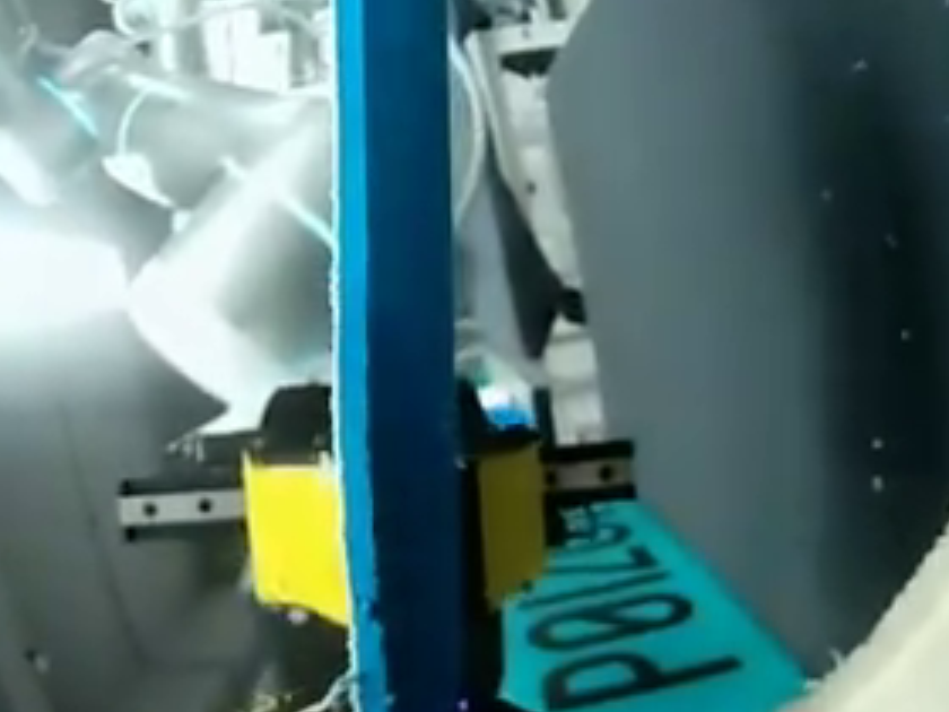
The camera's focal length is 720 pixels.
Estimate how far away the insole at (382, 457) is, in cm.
7.1
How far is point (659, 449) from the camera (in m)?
0.513
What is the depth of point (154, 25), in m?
1.163
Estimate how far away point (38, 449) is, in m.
3.859
